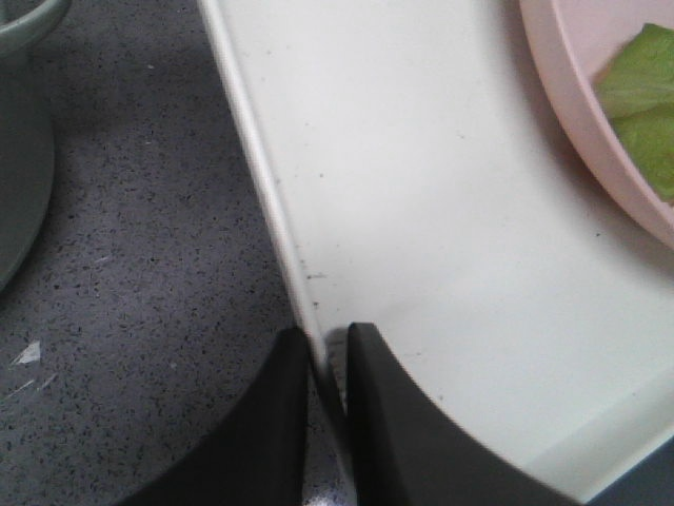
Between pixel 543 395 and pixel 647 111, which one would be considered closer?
pixel 543 395

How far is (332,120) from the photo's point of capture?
4.11 inches

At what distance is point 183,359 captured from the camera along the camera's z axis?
0.278 m

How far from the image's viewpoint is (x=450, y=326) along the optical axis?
129 mm

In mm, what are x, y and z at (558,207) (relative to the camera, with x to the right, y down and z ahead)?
(74, -7, 165)

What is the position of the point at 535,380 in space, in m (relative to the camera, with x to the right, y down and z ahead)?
(0.056, 0.039, 0.137)

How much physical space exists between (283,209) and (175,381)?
0.194 m

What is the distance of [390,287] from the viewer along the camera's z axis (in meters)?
0.124

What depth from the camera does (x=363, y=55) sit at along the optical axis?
149 millimetres

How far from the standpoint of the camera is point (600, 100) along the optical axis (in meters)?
0.165

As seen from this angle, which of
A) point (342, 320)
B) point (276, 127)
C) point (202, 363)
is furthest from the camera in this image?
point (202, 363)

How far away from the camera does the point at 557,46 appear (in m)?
0.151

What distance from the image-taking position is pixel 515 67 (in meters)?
0.161

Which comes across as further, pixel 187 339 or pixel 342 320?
pixel 187 339

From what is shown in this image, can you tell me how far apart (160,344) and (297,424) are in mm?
211

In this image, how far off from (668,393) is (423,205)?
0.313 feet

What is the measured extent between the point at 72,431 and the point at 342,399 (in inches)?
7.63

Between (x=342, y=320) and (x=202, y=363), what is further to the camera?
(x=202, y=363)

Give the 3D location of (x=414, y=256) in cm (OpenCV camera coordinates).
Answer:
(2.1, 0.6, 11.8)

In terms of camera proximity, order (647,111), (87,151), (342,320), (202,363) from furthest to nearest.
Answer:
(87,151)
(202,363)
(647,111)
(342,320)

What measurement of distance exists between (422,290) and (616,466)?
0.268ft

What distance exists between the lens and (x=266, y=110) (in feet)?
0.331

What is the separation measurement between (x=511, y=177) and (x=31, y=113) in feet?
0.823
